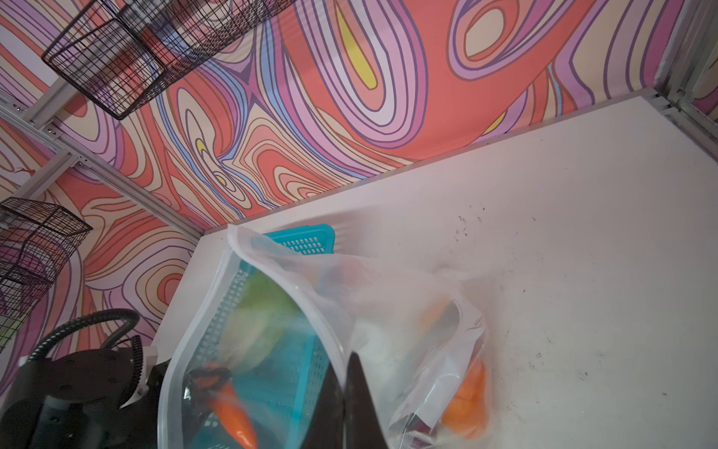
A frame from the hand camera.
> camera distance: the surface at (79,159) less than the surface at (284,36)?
No.
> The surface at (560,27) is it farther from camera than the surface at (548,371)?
Yes.
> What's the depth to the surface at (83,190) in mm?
About 662 mm.
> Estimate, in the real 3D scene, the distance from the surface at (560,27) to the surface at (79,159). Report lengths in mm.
About 1067 mm.
